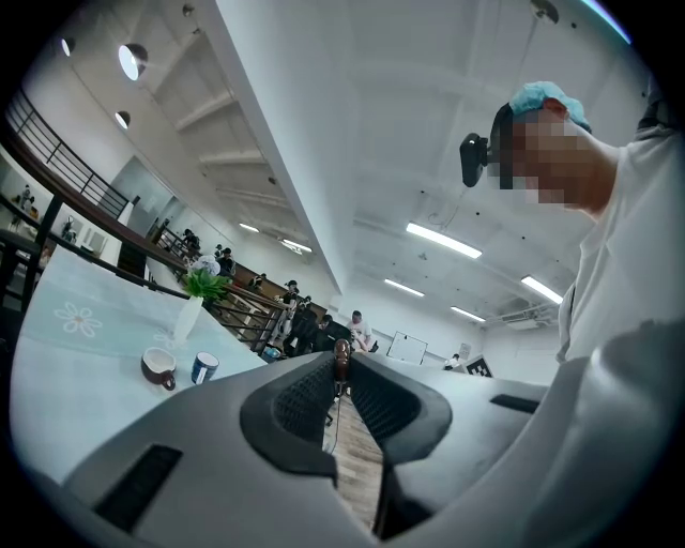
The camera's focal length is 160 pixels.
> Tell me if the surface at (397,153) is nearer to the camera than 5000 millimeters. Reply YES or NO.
YES
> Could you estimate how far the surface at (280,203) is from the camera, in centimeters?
431.8 centimeters
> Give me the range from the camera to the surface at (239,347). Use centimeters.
81.9 centimeters
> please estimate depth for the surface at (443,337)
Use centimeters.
488.5 centimeters
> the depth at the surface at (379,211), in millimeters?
3306 millimeters
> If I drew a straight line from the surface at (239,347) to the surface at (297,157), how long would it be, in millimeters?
1747 millimeters
